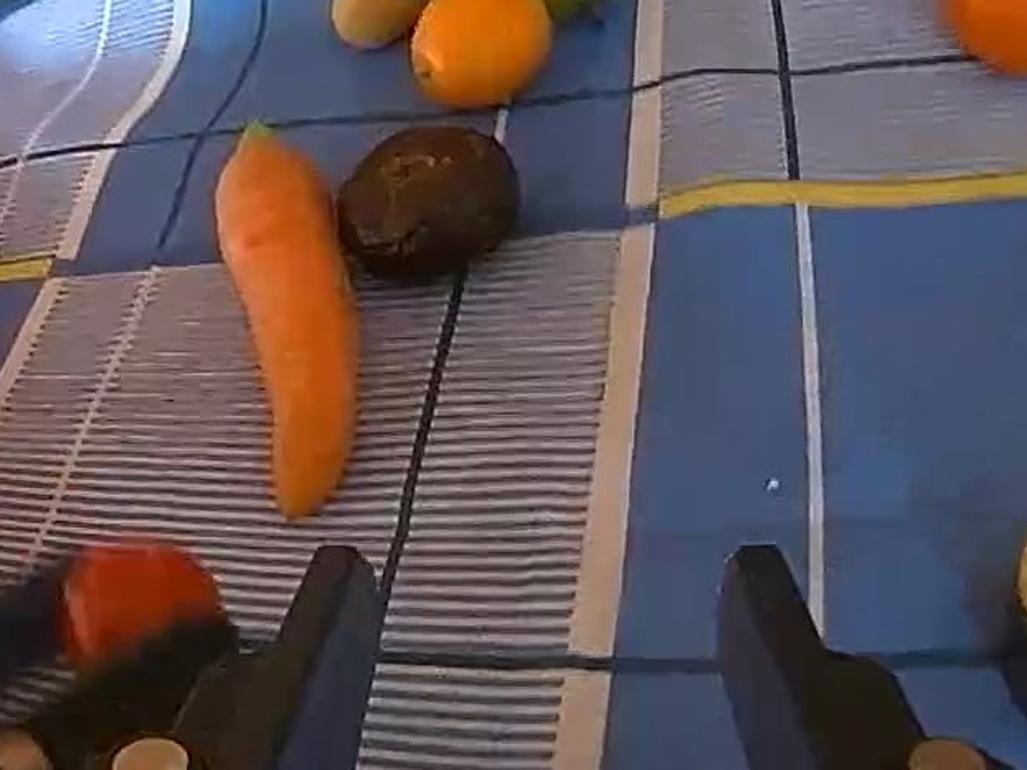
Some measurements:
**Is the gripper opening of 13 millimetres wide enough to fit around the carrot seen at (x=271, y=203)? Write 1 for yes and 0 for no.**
0

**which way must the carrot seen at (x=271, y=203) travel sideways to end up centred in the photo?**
right

